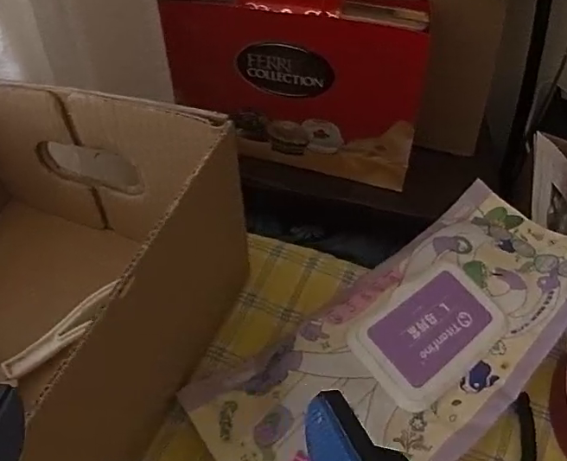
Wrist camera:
Find the distance between point (59, 227) and the camera. [cm] Leave out the unit.
43.0
What distance separates point (196, 452) from the camera in cm? Leave out the unit.
31.1
what depth is point (363, 52) at
[cm] Leave out the unit.
56.6
